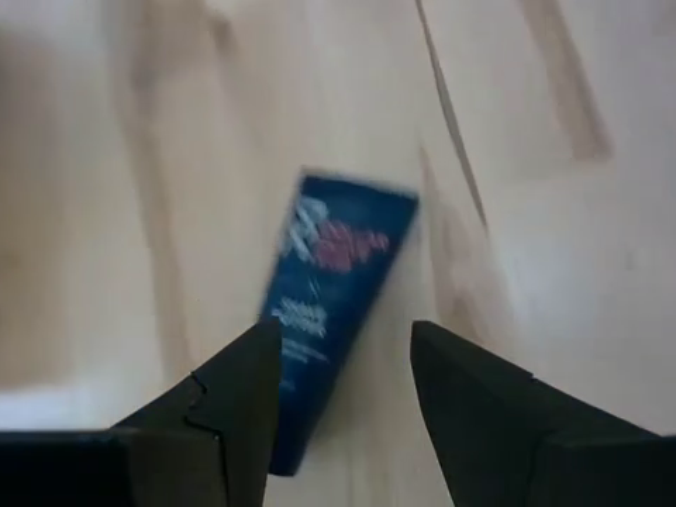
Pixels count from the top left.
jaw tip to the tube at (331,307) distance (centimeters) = 3.7
